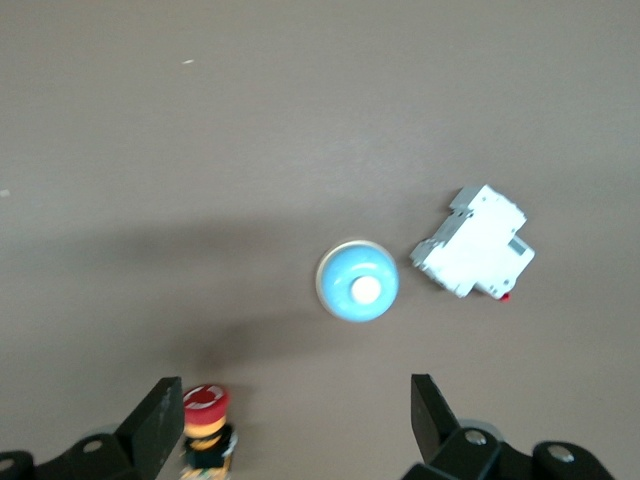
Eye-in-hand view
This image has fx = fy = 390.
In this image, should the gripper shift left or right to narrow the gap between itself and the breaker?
right

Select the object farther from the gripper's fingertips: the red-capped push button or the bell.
the red-capped push button

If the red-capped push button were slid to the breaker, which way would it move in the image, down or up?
up

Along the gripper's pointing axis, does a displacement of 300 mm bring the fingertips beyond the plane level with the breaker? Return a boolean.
true

